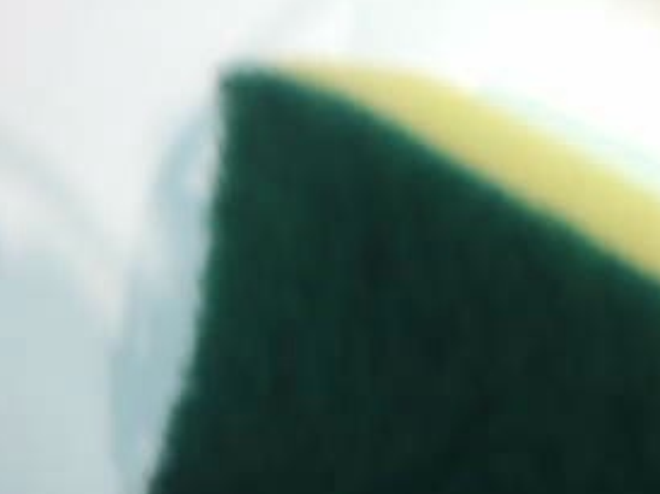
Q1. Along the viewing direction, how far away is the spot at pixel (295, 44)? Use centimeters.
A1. 14.0 cm.

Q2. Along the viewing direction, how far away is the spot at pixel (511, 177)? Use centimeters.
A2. 11.7 cm.

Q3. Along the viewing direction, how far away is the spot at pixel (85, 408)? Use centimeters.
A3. 17.9 cm.

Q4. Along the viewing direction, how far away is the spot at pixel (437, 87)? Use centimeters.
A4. 12.3 cm.

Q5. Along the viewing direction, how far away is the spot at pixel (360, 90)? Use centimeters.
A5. 13.2 cm.

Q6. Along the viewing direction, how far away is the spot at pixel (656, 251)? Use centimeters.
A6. 10.4 cm.

